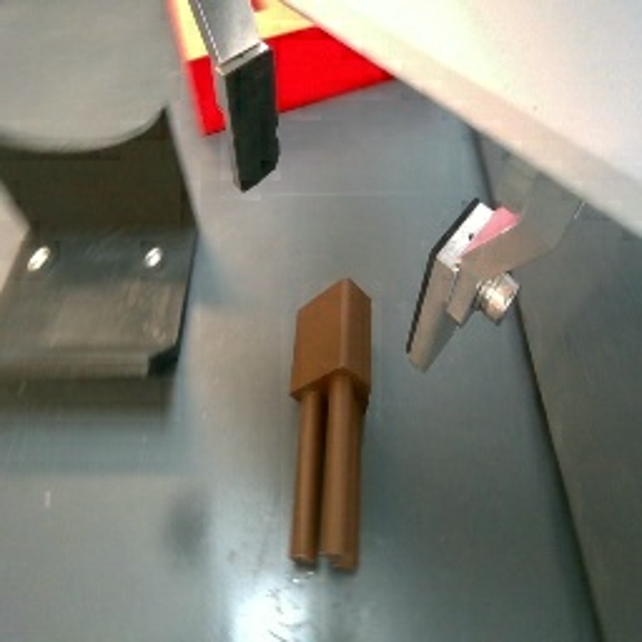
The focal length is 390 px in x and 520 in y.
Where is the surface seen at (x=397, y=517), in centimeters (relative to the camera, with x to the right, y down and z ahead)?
(4.1, 7.3, 19.2)

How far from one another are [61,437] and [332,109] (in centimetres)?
26.9

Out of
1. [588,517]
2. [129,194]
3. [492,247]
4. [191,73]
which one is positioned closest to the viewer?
[492,247]

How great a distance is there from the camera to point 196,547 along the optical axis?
188 millimetres

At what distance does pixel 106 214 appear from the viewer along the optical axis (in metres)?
0.26

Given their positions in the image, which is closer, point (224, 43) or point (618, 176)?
point (618, 176)

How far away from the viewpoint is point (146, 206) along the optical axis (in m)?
0.26

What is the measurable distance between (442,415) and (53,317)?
235 millimetres

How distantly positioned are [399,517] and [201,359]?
0.13 m

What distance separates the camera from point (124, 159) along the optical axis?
0.23 meters

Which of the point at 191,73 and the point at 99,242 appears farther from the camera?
the point at 191,73

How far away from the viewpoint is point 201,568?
18.4cm

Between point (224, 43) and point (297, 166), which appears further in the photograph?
point (297, 166)

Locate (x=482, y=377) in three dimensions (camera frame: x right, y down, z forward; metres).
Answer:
(0.097, 0.024, 0.223)

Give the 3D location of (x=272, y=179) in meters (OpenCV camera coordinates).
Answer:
(-0.032, -0.081, 0.297)

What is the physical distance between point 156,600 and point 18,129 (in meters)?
0.32

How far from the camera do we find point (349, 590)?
0.588 feet

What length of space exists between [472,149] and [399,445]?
199 millimetres

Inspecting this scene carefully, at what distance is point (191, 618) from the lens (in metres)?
0.18

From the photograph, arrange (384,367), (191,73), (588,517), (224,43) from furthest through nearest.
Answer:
(191,73) → (384,367) → (588,517) → (224,43)

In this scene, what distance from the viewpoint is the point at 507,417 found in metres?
0.21

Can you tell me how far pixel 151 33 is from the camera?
39.2 centimetres

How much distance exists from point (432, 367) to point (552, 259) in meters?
0.08
